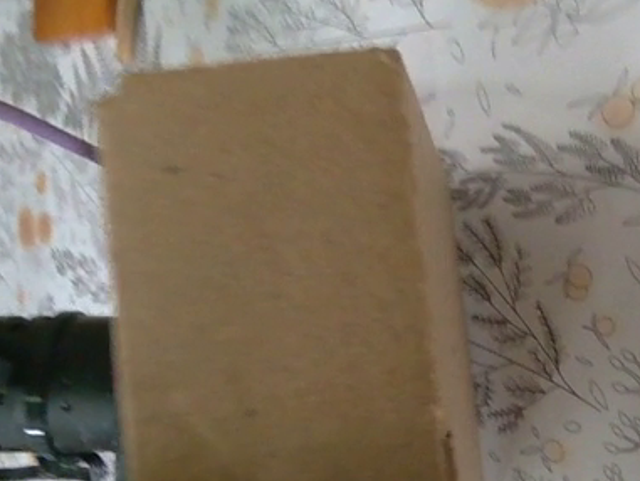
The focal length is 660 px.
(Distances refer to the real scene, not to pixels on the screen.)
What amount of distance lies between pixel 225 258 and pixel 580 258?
0.610ft

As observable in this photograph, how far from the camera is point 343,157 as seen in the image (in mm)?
81

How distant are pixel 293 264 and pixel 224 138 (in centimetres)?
1.8

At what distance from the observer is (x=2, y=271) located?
0.665m

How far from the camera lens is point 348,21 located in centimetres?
31.3

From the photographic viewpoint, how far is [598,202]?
22.9 cm

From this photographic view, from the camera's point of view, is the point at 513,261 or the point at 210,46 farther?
the point at 210,46

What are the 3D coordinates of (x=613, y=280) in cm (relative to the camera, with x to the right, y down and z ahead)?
(10.5, 1.4, 22.6)

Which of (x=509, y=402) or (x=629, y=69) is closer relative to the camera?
(x=629, y=69)

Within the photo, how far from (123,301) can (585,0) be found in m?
0.209

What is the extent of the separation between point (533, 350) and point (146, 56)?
1.054 ft

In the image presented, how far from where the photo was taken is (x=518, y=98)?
25.0cm

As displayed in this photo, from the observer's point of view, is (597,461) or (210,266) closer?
(210,266)

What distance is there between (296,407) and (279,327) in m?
0.010

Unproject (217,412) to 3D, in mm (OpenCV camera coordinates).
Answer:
(-13, 22, 84)

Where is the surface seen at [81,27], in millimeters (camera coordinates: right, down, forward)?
(-165, -147, 472)

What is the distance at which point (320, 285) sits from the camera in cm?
8.2

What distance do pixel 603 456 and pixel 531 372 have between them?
40 mm

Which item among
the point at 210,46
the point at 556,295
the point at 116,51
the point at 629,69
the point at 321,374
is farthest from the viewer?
the point at 116,51

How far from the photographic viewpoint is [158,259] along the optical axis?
8.5cm

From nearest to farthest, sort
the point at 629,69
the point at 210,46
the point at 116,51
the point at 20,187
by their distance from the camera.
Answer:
1. the point at 629,69
2. the point at 210,46
3. the point at 116,51
4. the point at 20,187

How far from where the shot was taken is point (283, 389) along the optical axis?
0.082 meters

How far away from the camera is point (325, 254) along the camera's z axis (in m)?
0.082
